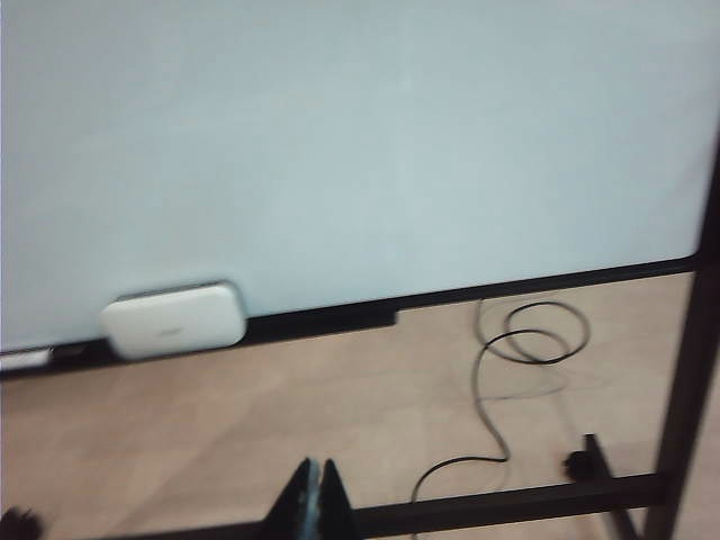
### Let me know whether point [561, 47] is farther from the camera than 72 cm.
No.

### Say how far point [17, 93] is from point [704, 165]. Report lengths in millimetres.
555 mm.

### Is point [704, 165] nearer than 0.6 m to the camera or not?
Yes.

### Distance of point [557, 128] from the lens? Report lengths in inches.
16.1 in.

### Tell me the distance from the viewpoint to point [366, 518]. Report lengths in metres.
0.694 m.

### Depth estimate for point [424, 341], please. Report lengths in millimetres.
1476 mm.

